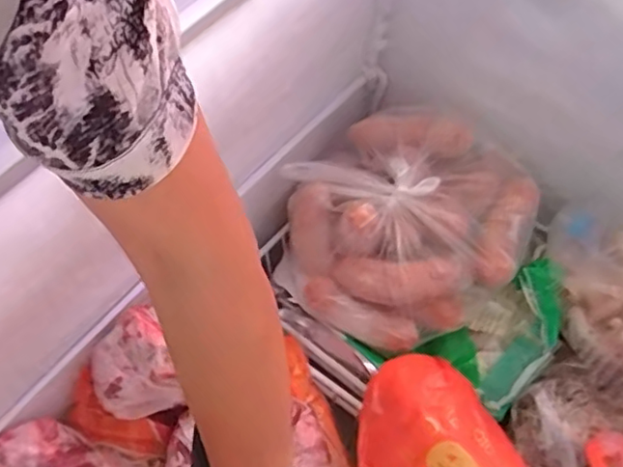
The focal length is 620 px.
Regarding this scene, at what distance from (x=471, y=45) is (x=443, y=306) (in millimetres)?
246

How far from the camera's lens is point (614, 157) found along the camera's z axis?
576 millimetres

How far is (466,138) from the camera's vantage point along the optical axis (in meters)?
0.634

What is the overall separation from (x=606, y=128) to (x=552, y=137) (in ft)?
0.179

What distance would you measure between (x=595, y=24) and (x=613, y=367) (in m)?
0.293

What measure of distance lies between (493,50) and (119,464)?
1.665ft

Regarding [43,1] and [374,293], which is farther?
[374,293]

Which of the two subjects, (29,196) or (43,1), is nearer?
(43,1)

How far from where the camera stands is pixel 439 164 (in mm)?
626

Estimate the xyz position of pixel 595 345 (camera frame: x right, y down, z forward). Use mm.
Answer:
(255, 102, 572)

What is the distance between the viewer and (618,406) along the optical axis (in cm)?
56.2

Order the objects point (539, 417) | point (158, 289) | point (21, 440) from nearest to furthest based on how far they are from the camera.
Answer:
point (158, 289) < point (21, 440) < point (539, 417)

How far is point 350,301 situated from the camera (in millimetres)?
592

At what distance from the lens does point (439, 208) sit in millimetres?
588

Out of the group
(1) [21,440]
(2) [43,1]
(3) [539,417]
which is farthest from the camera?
(3) [539,417]

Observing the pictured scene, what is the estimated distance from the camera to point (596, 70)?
0.530 meters

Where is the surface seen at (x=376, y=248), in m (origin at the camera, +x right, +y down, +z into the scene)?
(0.061, 0.014, 0.587)

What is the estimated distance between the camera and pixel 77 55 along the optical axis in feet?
0.667

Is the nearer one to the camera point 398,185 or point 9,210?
point 9,210

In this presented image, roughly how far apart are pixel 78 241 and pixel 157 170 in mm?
174

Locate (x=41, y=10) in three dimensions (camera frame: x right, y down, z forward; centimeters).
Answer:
(-8.0, -6.6, 17.9)

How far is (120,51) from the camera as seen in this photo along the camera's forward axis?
216mm

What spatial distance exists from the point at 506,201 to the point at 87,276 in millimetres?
404
